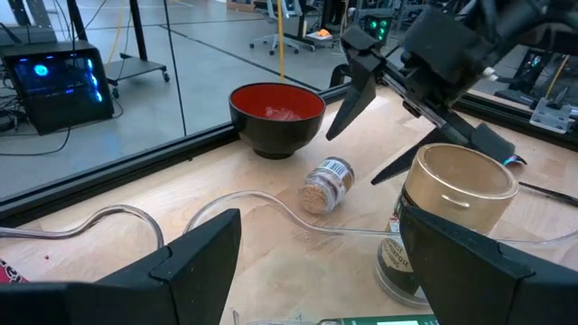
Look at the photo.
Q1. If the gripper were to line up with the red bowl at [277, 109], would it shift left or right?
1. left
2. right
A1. 1. left

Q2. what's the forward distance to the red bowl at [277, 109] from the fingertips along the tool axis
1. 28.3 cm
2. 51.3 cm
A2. 1. 28.3 cm

